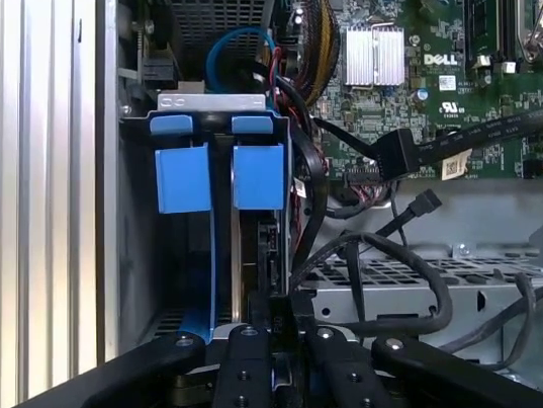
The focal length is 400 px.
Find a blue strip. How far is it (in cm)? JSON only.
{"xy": [244, 125], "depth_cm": 16.0}
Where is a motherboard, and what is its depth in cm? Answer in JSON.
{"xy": [466, 79], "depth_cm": 30.5}
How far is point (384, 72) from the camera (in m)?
0.30
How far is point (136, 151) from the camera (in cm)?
17.2
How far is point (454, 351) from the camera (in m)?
0.21
